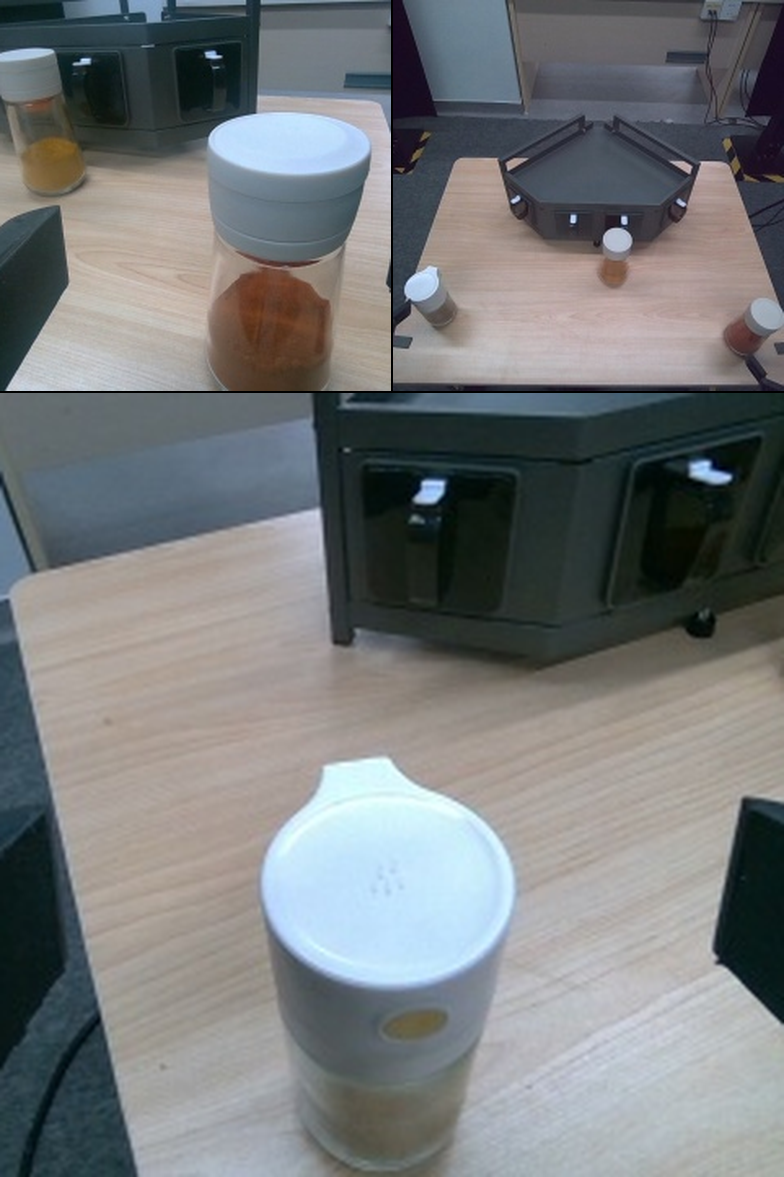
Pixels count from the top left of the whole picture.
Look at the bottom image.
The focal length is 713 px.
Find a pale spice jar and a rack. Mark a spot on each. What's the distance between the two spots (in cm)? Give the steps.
Pale spice jar: at (384, 960), depth ≈ 19.3 cm
Rack: at (602, 541), depth ≈ 45.6 cm
Offset across the image ≈ 26.5 cm
Depth offset = 45.6 - 19.3 = 26.3 cm
Distance = √(offset across the image² + depth offset²) = √(26.5² + 26.3²) = 37.3 cm
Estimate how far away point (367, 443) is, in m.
0.460
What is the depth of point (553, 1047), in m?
0.323
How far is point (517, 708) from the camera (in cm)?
50.2
